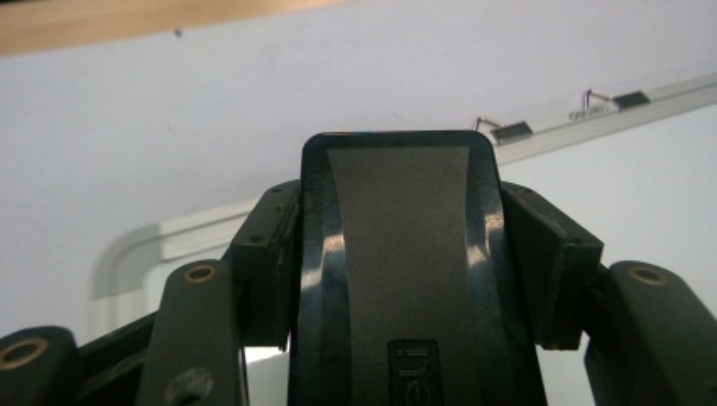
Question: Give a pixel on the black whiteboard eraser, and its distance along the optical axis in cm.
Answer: (398, 254), 7.7cm

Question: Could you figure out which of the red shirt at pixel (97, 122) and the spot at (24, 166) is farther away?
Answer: I can't spot any red shirt.

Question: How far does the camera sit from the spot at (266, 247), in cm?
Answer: The depth is 6.7cm.

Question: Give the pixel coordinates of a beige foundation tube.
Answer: I can't tell, because I don't see any beige foundation tube.

